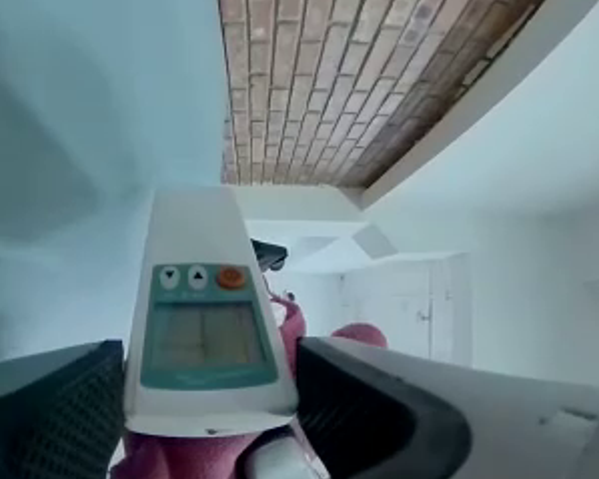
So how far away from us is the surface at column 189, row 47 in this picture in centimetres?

~30.3 cm.

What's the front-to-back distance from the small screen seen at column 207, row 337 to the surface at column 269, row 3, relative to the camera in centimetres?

~38.7 cm.

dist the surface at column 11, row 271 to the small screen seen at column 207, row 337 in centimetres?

~7.6 cm.

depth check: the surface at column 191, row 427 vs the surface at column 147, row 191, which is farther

The surface at column 147, row 191.

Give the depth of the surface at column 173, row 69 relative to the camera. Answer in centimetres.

~25.2 cm.

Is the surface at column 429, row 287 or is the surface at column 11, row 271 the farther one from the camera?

The surface at column 429, row 287.

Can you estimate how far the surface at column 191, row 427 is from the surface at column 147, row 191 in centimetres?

~19.2 cm.

